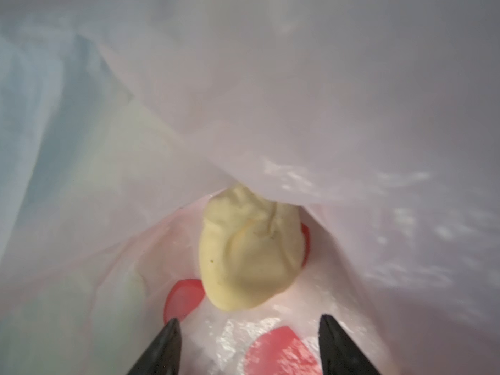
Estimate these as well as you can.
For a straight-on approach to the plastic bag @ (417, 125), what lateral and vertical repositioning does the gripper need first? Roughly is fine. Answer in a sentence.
To point right at the plastic bag @ (417, 125), I need to shift 11 centimeters right and 5 centimeters up.
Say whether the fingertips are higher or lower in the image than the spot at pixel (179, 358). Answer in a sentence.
In the image, the fingertips appear higher than the spot at pixel (179, 358).
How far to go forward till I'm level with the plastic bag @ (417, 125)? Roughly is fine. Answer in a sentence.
The forward distance from the fingertips along the tool axis to the plastic bag @ (417, 125) is 9 centimeters.
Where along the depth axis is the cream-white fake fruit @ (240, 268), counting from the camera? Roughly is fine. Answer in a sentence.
The cream-white fake fruit @ (240, 268) is at a depth of 14 centimeters.
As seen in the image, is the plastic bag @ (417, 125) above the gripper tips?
Yes.
